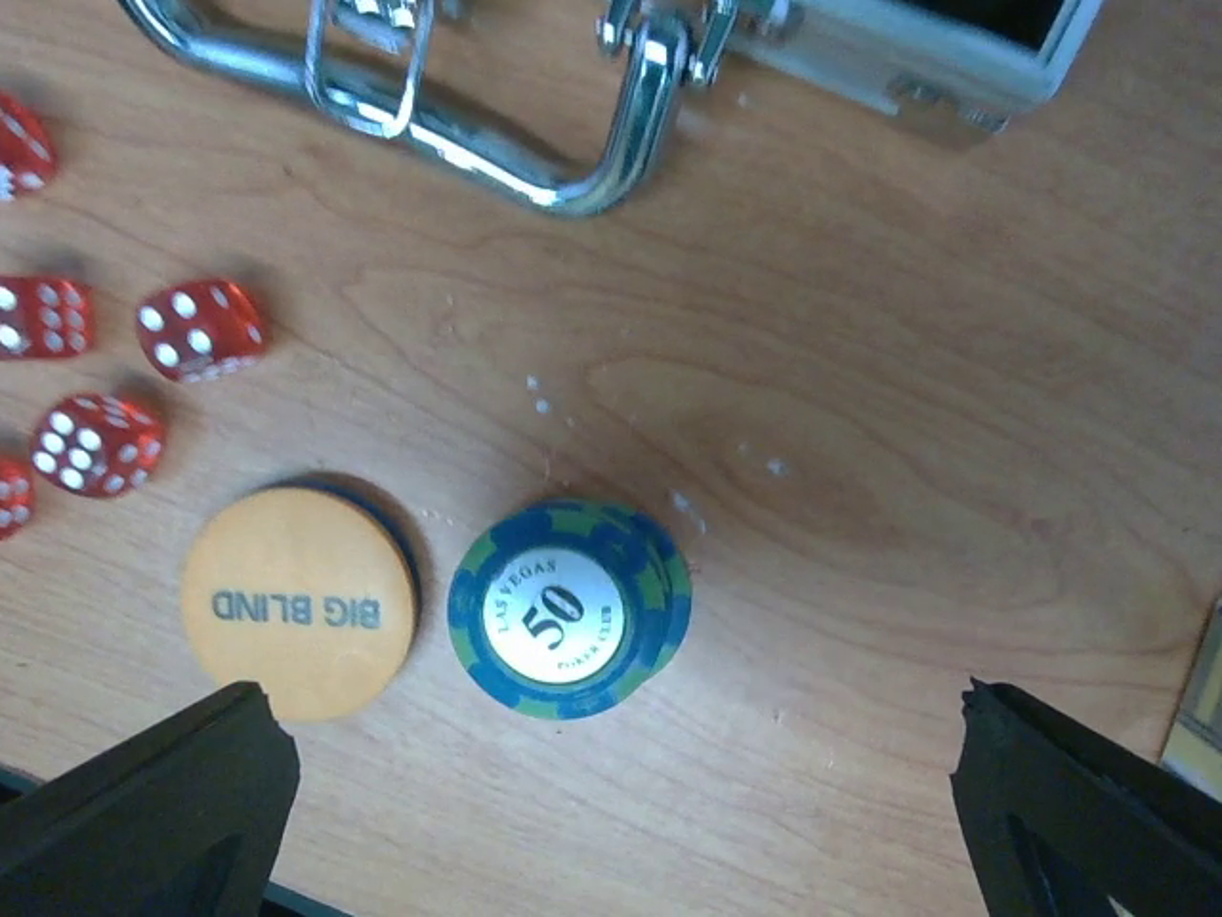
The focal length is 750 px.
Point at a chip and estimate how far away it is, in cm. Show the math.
Location: (566, 621)
Opposite edges: (449, 609), (690, 609)
Size in pixels = 690 − 449 = 241 px
True size ≈ 4.7 cm
Distance from the camera = focal length × true size ÷ size in pixels = 750 × 4.7 ÷ 241 = 14.6 cm
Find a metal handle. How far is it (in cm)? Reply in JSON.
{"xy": [354, 90], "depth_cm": 12.9}
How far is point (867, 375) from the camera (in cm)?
14.3
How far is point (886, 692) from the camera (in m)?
0.152
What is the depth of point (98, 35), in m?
0.144
